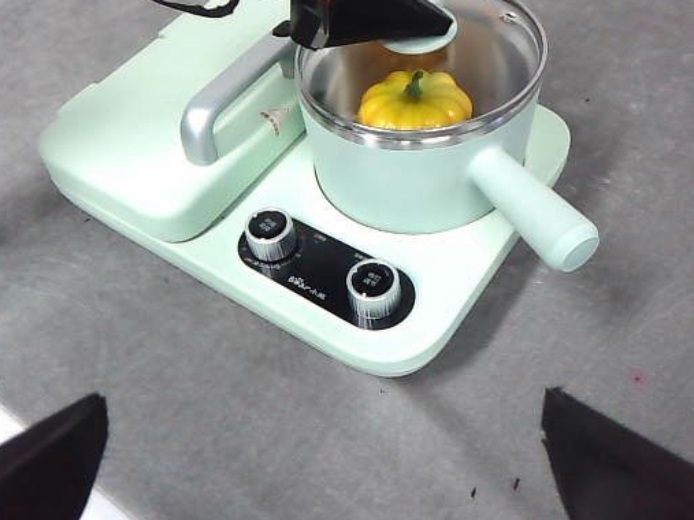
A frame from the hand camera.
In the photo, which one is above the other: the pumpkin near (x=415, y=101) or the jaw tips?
the pumpkin near (x=415, y=101)

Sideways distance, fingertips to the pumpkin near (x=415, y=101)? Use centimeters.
6.2 centimeters right

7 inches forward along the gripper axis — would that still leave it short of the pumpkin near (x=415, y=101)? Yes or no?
yes

